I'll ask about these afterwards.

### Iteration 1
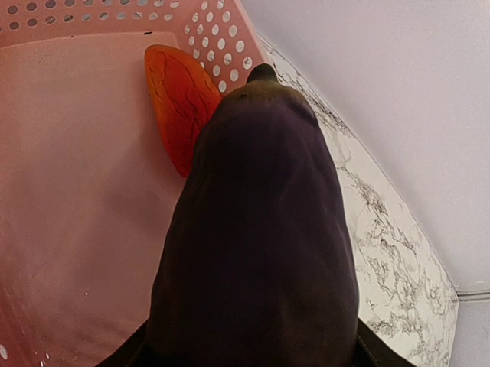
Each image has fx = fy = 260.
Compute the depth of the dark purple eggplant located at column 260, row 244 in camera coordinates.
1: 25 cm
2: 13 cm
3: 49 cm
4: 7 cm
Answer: 4: 7 cm

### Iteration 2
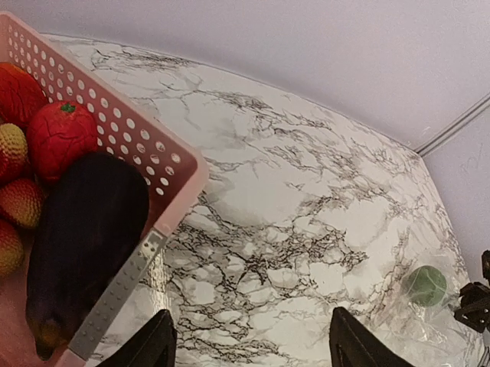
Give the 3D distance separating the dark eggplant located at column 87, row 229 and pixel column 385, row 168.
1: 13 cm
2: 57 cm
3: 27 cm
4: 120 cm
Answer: 2: 57 cm
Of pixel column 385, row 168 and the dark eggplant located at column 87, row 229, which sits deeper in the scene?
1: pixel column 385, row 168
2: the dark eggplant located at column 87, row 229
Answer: 1: pixel column 385, row 168
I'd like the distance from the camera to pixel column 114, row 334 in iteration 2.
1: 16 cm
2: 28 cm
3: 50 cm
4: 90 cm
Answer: 1: 16 cm
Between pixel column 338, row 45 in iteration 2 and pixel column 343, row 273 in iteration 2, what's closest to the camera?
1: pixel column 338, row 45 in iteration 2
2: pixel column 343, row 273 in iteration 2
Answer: 2: pixel column 343, row 273 in iteration 2
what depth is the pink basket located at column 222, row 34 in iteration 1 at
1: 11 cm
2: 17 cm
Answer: 2: 17 cm
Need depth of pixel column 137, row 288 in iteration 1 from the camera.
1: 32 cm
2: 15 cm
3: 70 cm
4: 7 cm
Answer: 2: 15 cm
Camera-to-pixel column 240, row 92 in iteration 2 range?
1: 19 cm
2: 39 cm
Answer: 2: 39 cm
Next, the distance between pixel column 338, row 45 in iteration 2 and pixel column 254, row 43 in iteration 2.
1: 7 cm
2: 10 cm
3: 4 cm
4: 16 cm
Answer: 4: 16 cm
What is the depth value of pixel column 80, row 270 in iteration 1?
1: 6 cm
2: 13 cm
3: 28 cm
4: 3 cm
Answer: 2: 13 cm
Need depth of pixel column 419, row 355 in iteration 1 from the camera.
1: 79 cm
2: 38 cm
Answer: 2: 38 cm
